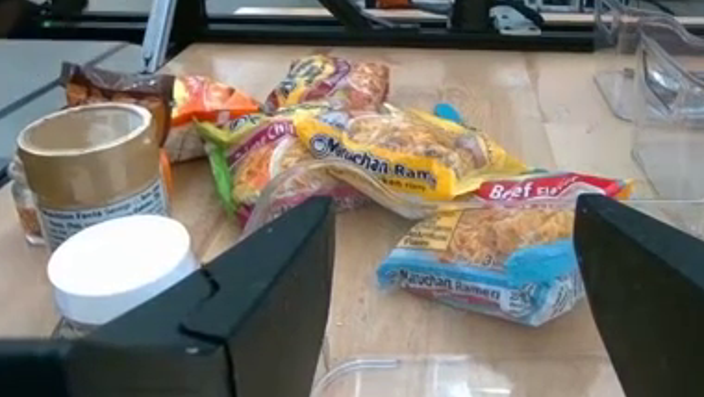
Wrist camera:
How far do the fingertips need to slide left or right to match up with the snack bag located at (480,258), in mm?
It comes to 36 mm right.
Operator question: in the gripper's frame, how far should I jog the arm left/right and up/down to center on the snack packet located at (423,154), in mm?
Move the gripper 8 mm right and 100 mm down.
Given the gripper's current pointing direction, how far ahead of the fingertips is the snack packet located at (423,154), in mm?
That'd be 248 mm.
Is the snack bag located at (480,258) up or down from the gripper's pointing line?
To aim directly at the snack bag located at (480,258), the end effector must shift, in its own frame, down.
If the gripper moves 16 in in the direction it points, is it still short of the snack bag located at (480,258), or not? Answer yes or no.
No.
